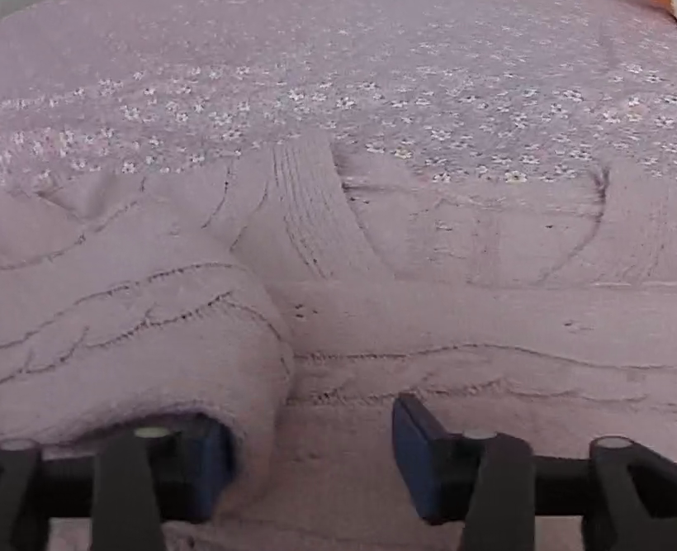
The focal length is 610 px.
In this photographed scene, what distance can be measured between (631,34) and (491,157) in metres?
0.309

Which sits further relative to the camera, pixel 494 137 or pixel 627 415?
pixel 494 137

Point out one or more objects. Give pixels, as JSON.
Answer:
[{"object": "lilac cable-knit sweater", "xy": [594, 321]}]

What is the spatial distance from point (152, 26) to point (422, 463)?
66.3cm

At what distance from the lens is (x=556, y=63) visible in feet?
1.449

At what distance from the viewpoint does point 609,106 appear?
36.8 cm

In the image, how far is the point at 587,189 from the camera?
293 mm

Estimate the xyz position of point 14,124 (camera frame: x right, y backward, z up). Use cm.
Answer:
(-25.9, -43.4, 12.1)

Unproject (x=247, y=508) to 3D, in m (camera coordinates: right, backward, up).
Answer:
(-0.025, -0.163, -0.066)

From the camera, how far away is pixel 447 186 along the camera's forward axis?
30.3 centimetres

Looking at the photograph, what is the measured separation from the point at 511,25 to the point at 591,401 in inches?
17.92

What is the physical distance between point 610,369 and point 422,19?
468 millimetres

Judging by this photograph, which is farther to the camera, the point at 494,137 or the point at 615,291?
the point at 494,137

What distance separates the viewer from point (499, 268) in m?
0.250

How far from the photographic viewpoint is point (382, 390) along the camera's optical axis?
0.644ft

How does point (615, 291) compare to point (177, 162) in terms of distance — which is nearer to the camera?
point (615, 291)

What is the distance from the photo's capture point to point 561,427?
0.178 meters

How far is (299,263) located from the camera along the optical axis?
0.257m
